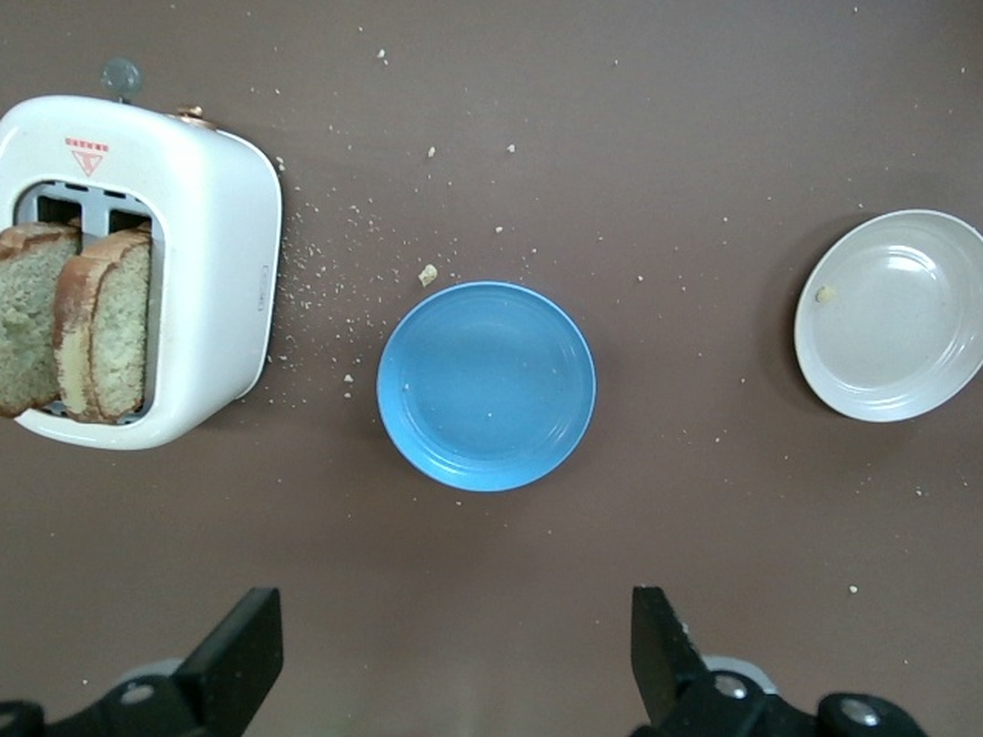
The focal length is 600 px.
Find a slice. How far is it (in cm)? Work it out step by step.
Pixel: (36, 249)
Endpoints: (40, 223), (40, 406)
Size in the image = 406 - 223 = 183 px
Real size ~ 11.1 cm
Depth = focal length * real size / size in the image = 600 * 11.1 / 183 = 36.4 cm
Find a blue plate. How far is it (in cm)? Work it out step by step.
Pixel: (486, 390)
Endpoints: (411, 311), (561, 461)
Size in the image = sqrt((561 - 411)**2 + (461 - 311)**2) = 212 px
Real size ~ 19.8 cm
Depth = focal length * real size / size in the image = 600 * 19.8 / 212 = 56.0 cm
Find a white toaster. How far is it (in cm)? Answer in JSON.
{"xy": [114, 165], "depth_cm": 35.3}
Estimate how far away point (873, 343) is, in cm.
56.9
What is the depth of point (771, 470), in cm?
60.6
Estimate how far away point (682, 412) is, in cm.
58.6
